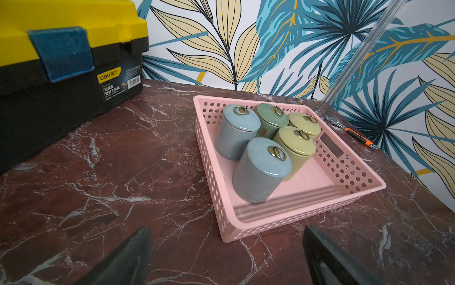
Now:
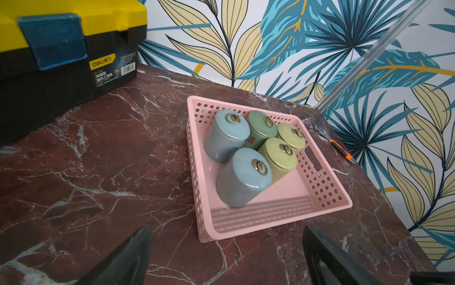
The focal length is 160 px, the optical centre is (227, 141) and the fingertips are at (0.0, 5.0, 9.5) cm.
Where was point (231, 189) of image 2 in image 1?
[249, 184]
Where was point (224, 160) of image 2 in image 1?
[237, 157]
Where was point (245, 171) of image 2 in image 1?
[262, 160]
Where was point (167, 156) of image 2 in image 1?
[179, 159]
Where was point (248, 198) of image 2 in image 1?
[269, 190]
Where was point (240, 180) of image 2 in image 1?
[258, 168]
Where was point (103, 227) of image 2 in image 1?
[120, 234]
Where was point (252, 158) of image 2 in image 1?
[267, 146]
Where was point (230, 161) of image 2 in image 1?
[244, 154]
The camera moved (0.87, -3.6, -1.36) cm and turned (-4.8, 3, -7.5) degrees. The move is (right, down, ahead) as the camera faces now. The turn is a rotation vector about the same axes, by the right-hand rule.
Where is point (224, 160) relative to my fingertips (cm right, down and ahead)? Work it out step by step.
Match in image 1: (237, 157)
Lens distortion: small
Without the rotation = (237, 157) rotated by (4.8, -3, 7.5) degrees = (227, 144)
Shift in y = 144 − 160 = -16 px
Pixels from centre = 144 − 141 = 3 px
Depth = (focal length × move down − pixels from centre × move ahead) ÷ shift = (160 × (-3.6) − 3 × (-1.36)) ÷ (-16) = (-576 − (-4.08)) ÷ (-16) = -571.92 ÷ (-16) = 35.7 cm
Right of the camera ≈ -0.5 cm
Down from the camera ≈ 3.9 cm
From the fingertips = (right, down, depth) − fingertips = (-0.5, 3.9, 35.7) − (0.0, 5.0, 9.5) = (-0.5, -1.1, 26.2) cm
Between the fingers? no
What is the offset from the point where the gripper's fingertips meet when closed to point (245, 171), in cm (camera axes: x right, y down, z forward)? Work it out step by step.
Match in image 1: (262, 160)
Lens distortion: small
Without the rotation = (262, 160) rotated by (4.8, -3, 7.5) degrees = (251, 150)
Shift in y = 150 − 171 = -21 px
Pixels from centre = 150 − 141 = 9 px
Depth = (focal length × move down − pixels from centre × move ahead) ÷ shift = (160 × (-3.6) − 9 × (-1.36)) ÷ (-21) = (-576 − (-12.24)) ÷ (-21) = -563.76 ÷ (-21) = 26.8 cm
Right of the camera ≈ 3.1 cm
Down from the camera ≈ 4.6 cm
From the fingertips = (right, down, depth) − fingertips = (3.1, 4.6, 26.8) − (0.0, 5.0, 9.5) = (3.1, -0.4, 17.3) cm
Between the fingers? no
